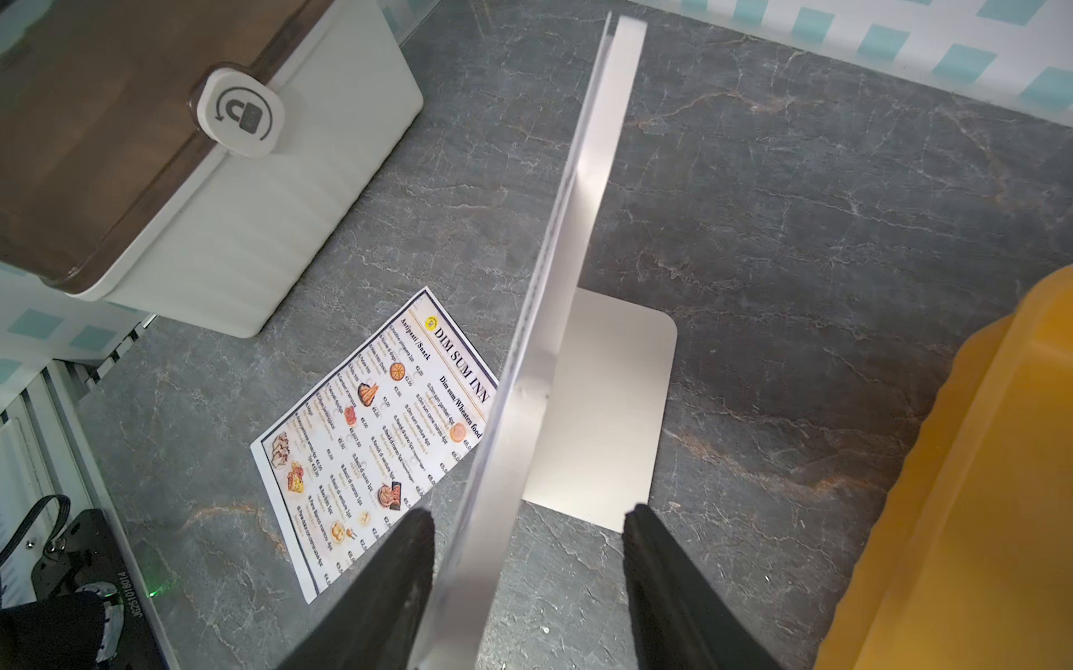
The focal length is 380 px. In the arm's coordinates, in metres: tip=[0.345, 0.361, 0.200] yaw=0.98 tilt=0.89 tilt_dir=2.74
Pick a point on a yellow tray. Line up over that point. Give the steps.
Yellow tray: at (959, 594)
Where the gripper would land: (530, 538)
Gap right in the image ≈ 0.199 m
Gap up in the image ≈ -0.033 m
Image right, in the arm's axes = (cos(yaw), sin(yaw)) = (cos(0.98), sin(0.98)) = (0.557, 0.830)
Image up, in the arm's axes = (-sin(yaw), cos(yaw)) = (-0.830, 0.557)
Move = gap right × image right + gap up × image up = 0.199 × (0.557, 0.830) + (-0.033) × (-0.830, 0.557) = (0.138, 0.147) m
Goal = tip + move = (0.345, 0.361) + (0.138, 0.147) = (0.483, 0.508) m
Distance to move = √(0.138² + 0.147²) = 0.202 m
Lined up already (within 0.02 m)? 0.202 ≥ 0.02, so no
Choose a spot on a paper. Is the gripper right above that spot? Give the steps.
Paper: at (374, 436)
Where the gripper would land: (530, 538)
Gap right in the image ≈ -0.175 m
Gap up in the image ≈ 0.052 m
Image right, in the arm's axes = (cos(yaw), sin(yaw)) = (cos(0.98), sin(0.98)) = (0.557, 0.830)
Image up, in the arm's axes = (-sin(yaw), cos(yaw)) = (-0.830, 0.557)
Move = gap right × image right + gap up × image up = -0.175 × (0.557, 0.830) + 0.052 × (-0.830, 0.557) = (-0.141, -0.116) m
Goal = tip + move = (0.345, 0.361) + (-0.141, -0.116) = (0.204, 0.245) m
Distance to move = √((-0.141)² + (-0.116)²) = 0.183 m
Lined up (within 0.02 m)? 0.183 ≥ 0.02, so no
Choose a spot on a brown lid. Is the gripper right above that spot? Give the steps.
Brown lid: at (106, 68)
Where the gripper would land: (530, 538)
Gap right in the image ≈ -0.257 m
Gap up in the image ≈ 0.225 m
Image right, in the arm's axes = (cos(yaw), sin(yaw)) = (cos(0.98), sin(0.98)) = (0.557, 0.830)
Image up, in the arm's axes = (-sin(yaw), cos(yaw)) = (-0.830, 0.557)
Move = gap right × image right + gap up × image up = -0.257 × (0.557, 0.830) + 0.225 × (-0.830, 0.557) = (-0.330, -0.088) m
Goal = tip + move = (0.345, 0.361) + (-0.330, -0.088) = (0.015, 0.273) m
Distance to move = √((-0.330)² + (-0.088)²) = 0.342 m
Lined up (within 0.02 m)? 0.342 ≥ 0.02, so no
